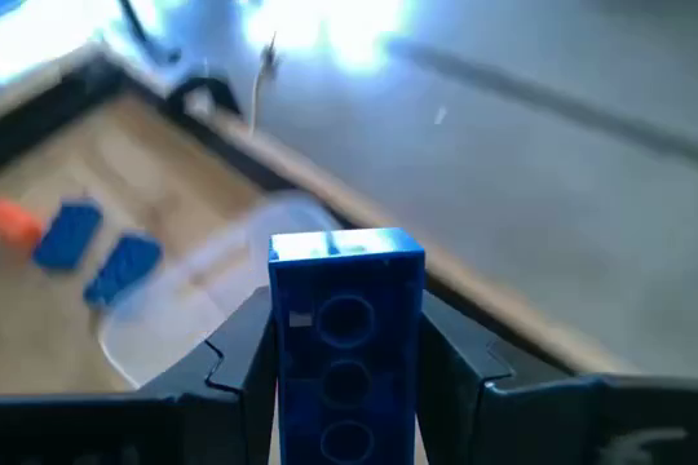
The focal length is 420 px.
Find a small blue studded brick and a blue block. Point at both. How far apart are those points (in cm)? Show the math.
Small blue studded brick: pixel (132, 258), depth ~ 32.3 cm
Blue block: pixel (345, 273), depth ~ 8.2 cm
Offset across the image ~ 13.7 cm
Depth offset = 32.3 - 8.2 = 24.1 cm
Straight-line distance = sqrt(offset across the image**2 + depth offset**2) = sqrt(13.7**2 + 24.1**2) = 27.7 cm
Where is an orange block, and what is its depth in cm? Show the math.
Location: (18, 226)
Edges: (1, 237), (21, 207)
Size in the image = sqrt((21 - 1)**2 + (237 - 207)**2) = 36 px
Actual size ~ 3.1 cm
Depth = focal length * actual size / size in the image = 420 * 3.1 / 36 = 36.2 cm
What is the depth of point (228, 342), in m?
0.075
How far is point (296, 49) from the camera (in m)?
2.019
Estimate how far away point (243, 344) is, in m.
0.075
